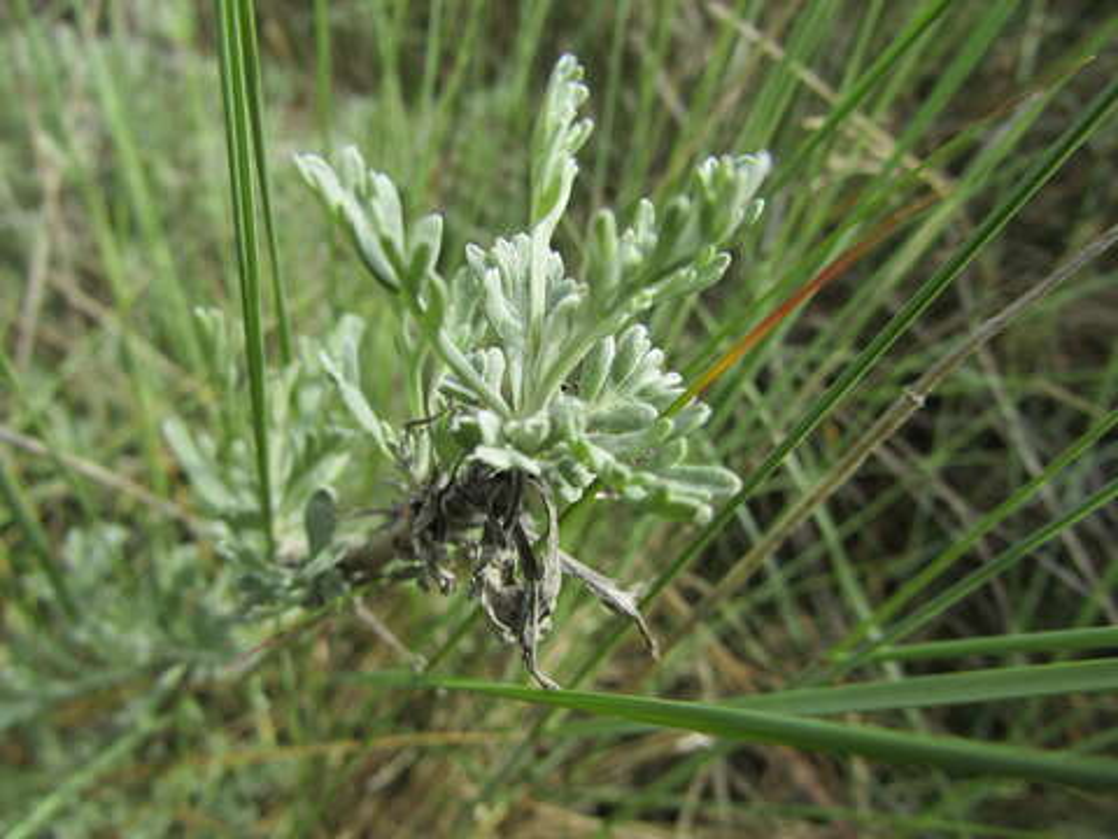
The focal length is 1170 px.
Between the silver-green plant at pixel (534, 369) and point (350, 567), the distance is 3.1 cm.
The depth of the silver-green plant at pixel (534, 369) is 8.8 cm.
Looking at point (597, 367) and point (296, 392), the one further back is point (296, 392).
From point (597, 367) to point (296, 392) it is 3.9 cm.
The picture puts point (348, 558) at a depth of 10.6 cm.
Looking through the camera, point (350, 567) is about 10.7 cm away.
